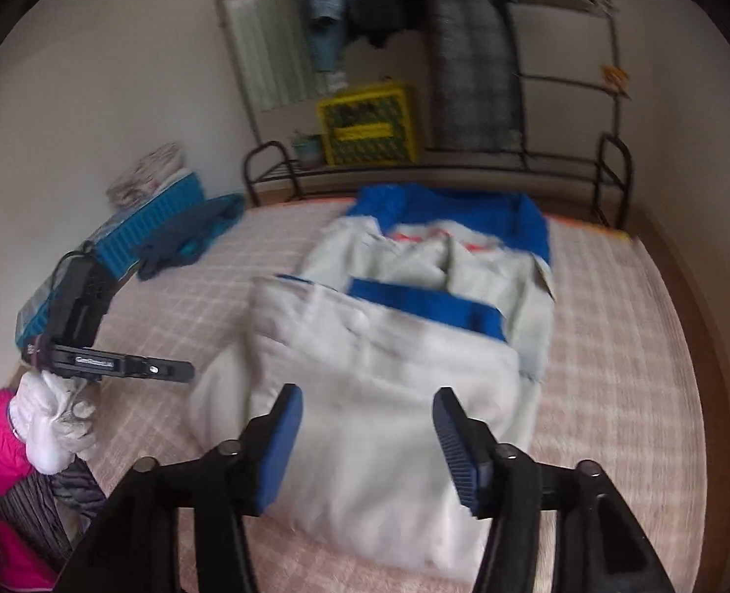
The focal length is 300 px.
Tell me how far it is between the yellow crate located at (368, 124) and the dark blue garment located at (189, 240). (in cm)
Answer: 69.2
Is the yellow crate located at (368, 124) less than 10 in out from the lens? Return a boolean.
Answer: false
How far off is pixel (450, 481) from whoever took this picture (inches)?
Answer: 6.3
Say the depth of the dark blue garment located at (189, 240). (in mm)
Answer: 542
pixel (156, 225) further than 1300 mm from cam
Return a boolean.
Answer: true
